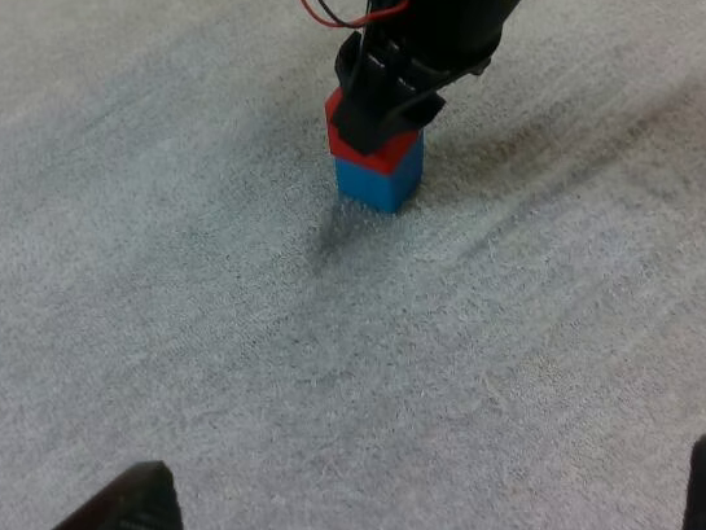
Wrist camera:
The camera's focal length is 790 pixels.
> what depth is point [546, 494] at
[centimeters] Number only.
38
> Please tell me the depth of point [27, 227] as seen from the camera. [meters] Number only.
0.48
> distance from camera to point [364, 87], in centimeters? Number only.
37
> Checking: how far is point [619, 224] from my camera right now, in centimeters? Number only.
47
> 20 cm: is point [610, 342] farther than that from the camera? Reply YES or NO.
YES.
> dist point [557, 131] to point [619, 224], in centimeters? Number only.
8
